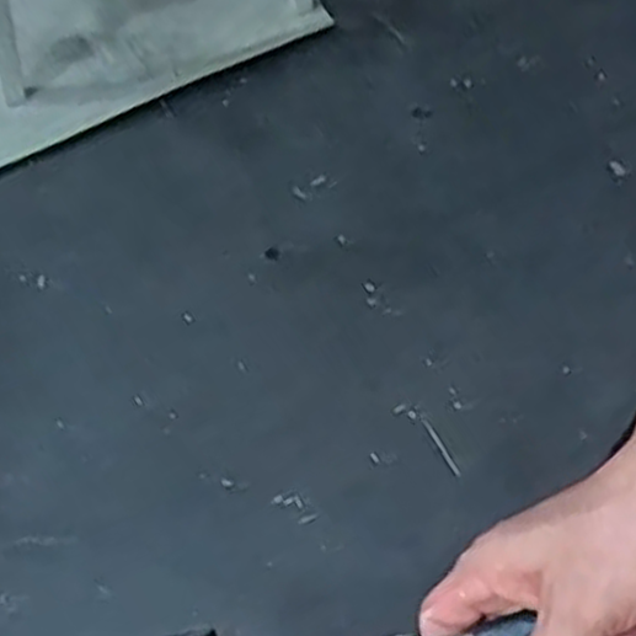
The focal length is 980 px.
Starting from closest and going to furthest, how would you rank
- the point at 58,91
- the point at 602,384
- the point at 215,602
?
the point at 215,602 → the point at 602,384 → the point at 58,91

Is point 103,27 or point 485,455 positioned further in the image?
point 103,27

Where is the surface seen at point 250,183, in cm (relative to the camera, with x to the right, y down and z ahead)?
(-10.2, -19.8, 152.7)

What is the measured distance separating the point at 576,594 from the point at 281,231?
1143 mm

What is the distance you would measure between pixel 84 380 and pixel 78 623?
0.345 metres

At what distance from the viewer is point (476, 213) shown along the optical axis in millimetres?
1493

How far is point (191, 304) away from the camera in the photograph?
56.34 inches

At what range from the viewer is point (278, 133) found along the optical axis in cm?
156.7

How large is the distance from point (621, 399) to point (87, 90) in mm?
980

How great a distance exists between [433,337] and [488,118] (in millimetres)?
397

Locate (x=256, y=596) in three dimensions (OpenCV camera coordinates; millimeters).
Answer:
(-80, 360, 1231)

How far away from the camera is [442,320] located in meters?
1.405

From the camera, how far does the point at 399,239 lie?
147.8 centimetres

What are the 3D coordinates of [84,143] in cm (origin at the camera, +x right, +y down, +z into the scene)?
(-37.0, -27.1, 161.2)

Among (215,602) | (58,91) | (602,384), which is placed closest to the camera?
(215,602)

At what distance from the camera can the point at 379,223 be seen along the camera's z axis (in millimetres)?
1492

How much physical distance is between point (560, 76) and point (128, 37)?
72.0 cm

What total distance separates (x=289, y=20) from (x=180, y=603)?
97.9 cm

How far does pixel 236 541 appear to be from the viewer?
4.169 ft

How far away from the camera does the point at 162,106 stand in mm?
1618

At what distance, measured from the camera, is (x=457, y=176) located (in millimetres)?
1525

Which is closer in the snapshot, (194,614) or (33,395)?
(194,614)

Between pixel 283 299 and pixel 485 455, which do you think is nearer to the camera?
pixel 485 455
